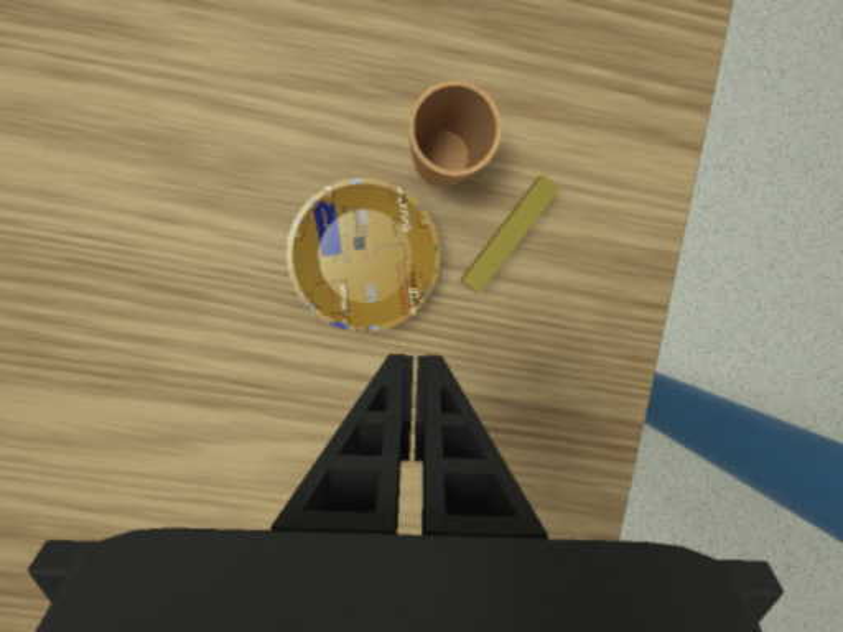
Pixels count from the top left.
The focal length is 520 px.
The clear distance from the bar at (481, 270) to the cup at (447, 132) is 0.044 m.
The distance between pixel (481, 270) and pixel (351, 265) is 0.099 m.
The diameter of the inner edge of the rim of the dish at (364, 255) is 0.104 m.
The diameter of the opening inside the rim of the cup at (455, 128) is 0.051 m.
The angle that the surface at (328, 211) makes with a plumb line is 43°.
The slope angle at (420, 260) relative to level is 47°.
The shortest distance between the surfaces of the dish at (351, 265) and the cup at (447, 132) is 0.016 m.
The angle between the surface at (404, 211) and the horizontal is 48°.
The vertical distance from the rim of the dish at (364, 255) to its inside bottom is 0.018 m.
